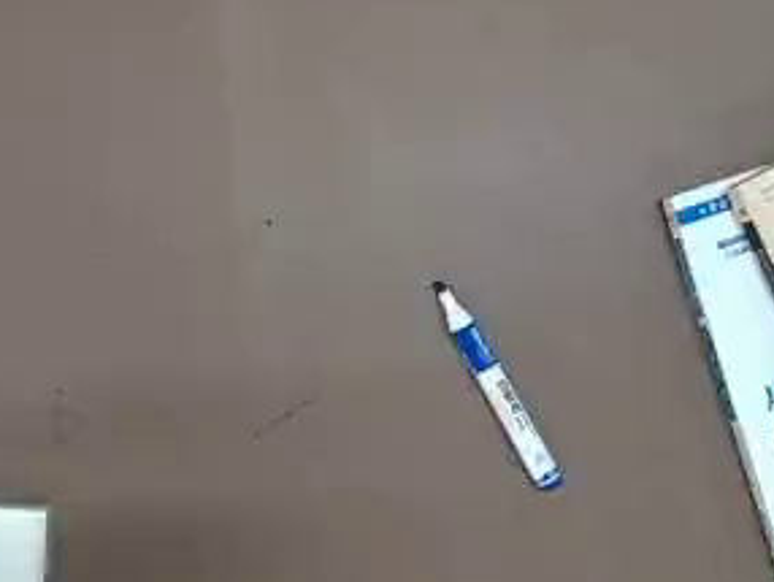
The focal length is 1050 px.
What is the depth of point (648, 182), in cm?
62.1
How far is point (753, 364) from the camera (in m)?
0.61
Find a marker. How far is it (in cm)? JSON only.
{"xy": [493, 380], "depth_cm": 60.8}
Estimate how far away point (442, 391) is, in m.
0.62
